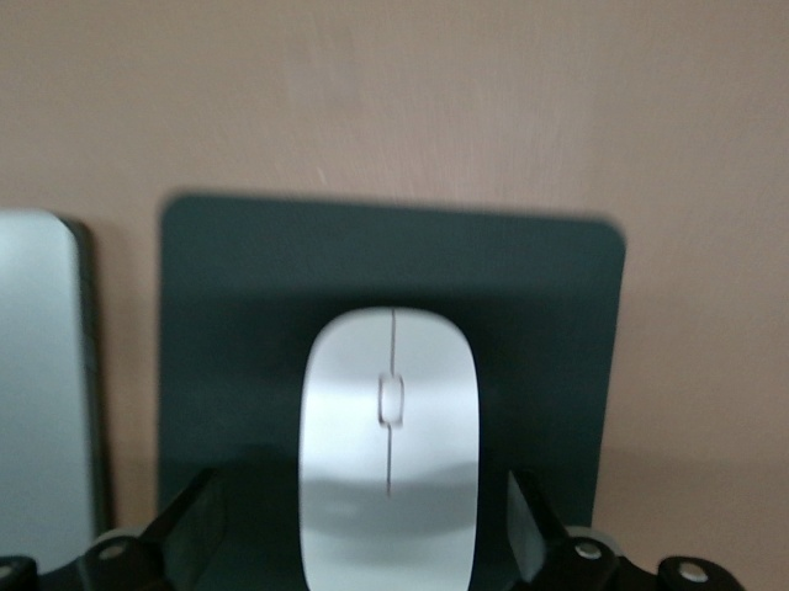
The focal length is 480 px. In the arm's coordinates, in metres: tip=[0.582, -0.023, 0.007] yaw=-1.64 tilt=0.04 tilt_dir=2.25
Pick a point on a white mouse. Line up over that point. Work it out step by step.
White mouse: pixel (391, 457)
Going straight down, the gripper lands at: (368, 481)
Gap right in the picture ~ 0.009 m
Gap up in the picture ~ 0.013 m
Picture right, in the arm's axes = (cos(yaw), sin(yaw)) = (cos(-1.64), sin(-1.64)) = (-0.069, -0.998)
Picture up, in the arm's axes = (-sin(yaw), cos(yaw)) = (0.998, -0.069)
Move = gap right * picture right + gap up * picture up = 0.009 * (-0.069, -0.998) + 0.013 * (0.998, -0.069) = (0.012, -0.010) m
New position = tip + move = (0.582, -0.023) + (0.012, -0.010) = (0.594, -0.033) m
Length of the move = sqrt(0.012**2 + (-0.010)**2) = 0.016 m
Lined up before moving (within 0.02 m)? 0.016 < 0.02, so yes
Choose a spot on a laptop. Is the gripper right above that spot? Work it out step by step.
Laptop: pixel (43, 383)
Going straight down, the gripper lands at: (368, 481)
Gap right in the picture ~ -0.111 m
Gap up in the picture ~ 0.035 m
Picture right, in the arm's axes = (cos(yaw), sin(yaw)) = (cos(-1.64), sin(-1.64)) = (-0.069, -0.998)
Picture up, in the arm's axes = (-sin(yaw), cos(yaw)) = (0.998, -0.069)
Move = gap right * picture right + gap up * picture up = -0.111 * (-0.069, -0.998) + 0.035 * (0.998, -0.069) = (0.043, 0.108) m
New position = tip + move = (0.582, -0.023) + (0.043, 0.108) = (0.625, 0.085) m
Length of the move = sqrt(0.043**2 + 0.108**2) = 0.116 m
Lined up (within 0.02 m)? 0.116 >= 0.02, so no
